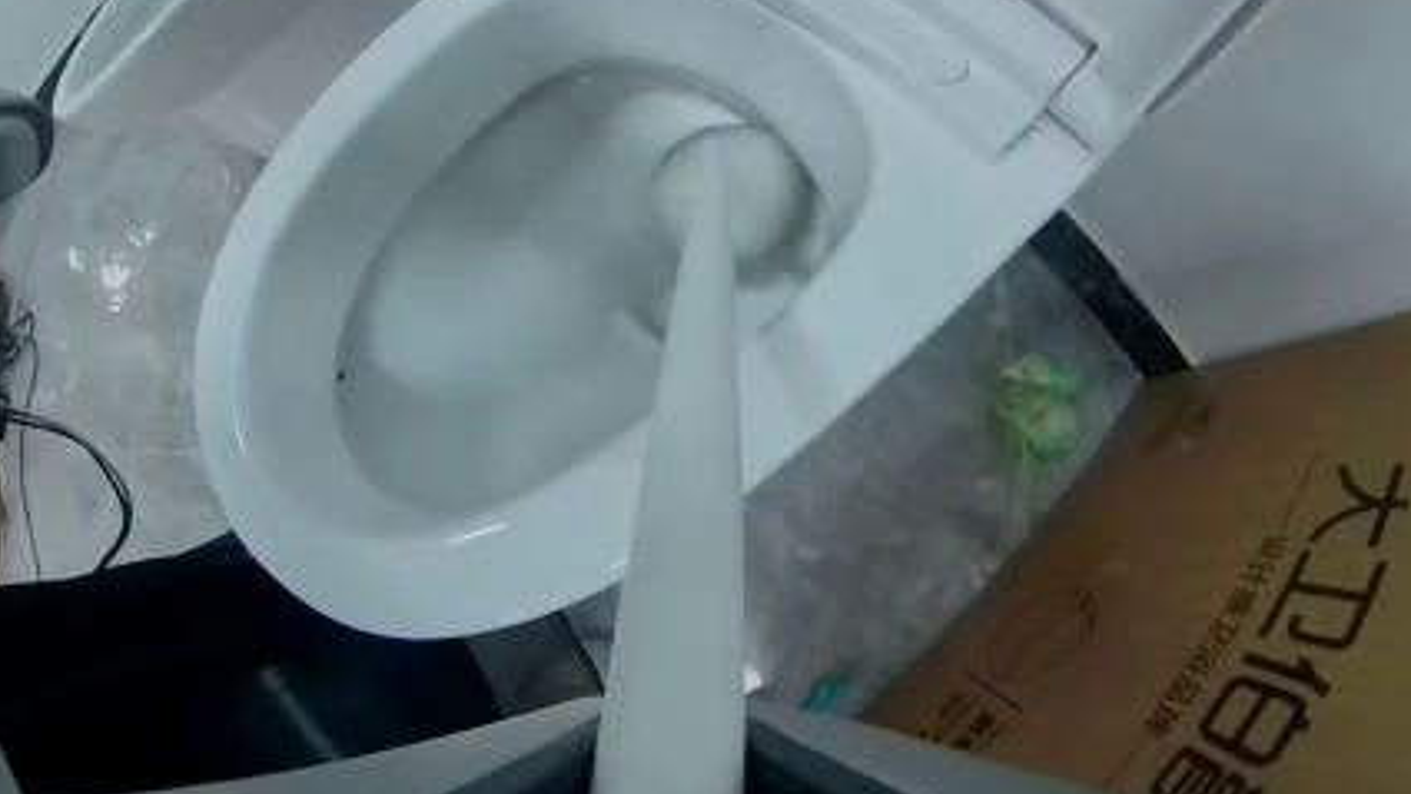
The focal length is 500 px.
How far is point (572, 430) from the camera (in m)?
0.422
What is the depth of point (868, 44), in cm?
20.5
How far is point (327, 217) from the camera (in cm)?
25.3
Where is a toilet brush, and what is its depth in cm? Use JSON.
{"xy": [698, 413], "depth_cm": 11.8}
